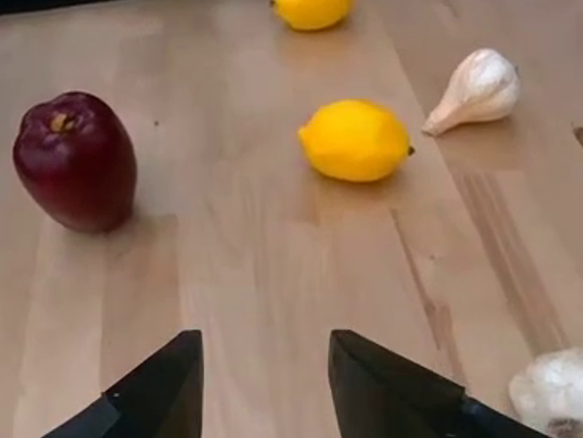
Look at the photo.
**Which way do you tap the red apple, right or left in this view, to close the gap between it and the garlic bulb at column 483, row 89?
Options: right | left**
right

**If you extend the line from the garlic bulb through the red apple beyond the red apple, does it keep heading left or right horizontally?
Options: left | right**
left

